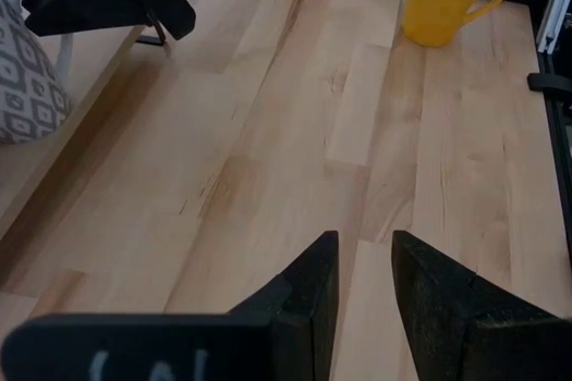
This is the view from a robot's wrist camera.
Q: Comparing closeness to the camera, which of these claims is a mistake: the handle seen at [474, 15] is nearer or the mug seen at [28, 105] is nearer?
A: the handle is nearer
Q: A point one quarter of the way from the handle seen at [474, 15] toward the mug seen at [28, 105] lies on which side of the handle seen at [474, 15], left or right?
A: left
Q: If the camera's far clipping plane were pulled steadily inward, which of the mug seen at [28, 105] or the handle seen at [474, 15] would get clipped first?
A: the handle
